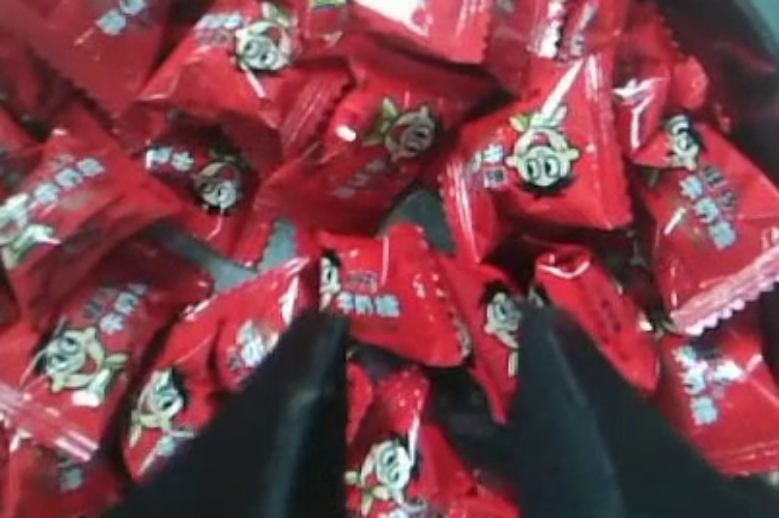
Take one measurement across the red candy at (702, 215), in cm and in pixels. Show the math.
Real size ≈ 3.3 cm
Opposite edges: (652, 143), (756, 294)
Size in pixels = √((756 - 652)² + (294 - 143)²) = 183 px
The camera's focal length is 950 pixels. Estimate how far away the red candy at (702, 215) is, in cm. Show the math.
Depth = focal length × real size / size in pixels = 950 × 3.3 / 183 = 17.1 cm
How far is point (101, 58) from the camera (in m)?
0.182
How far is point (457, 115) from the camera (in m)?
0.185
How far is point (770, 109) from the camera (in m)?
0.176
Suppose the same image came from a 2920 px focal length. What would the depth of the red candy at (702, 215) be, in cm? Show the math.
Depth = focal length × real size / size in pixels = 2920 × 3.3 / 183 = 52.7 cm
